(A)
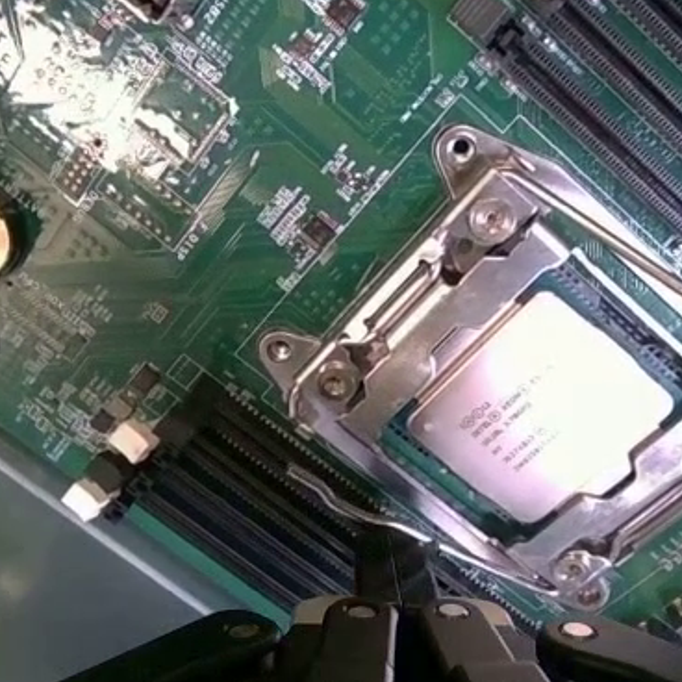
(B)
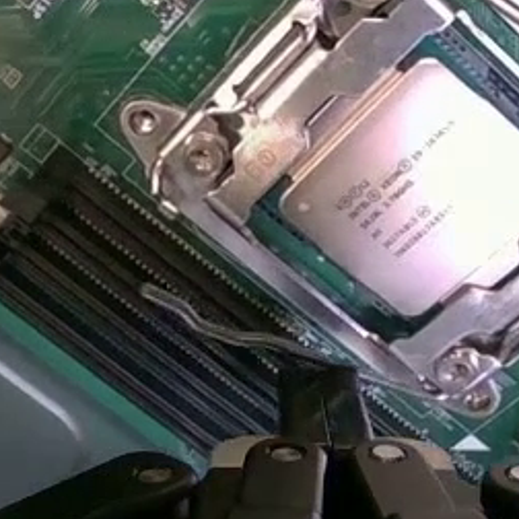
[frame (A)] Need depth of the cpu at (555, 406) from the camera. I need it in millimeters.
149 mm

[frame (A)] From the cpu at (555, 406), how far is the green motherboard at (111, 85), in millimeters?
109 mm

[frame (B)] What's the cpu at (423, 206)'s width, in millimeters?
43 mm

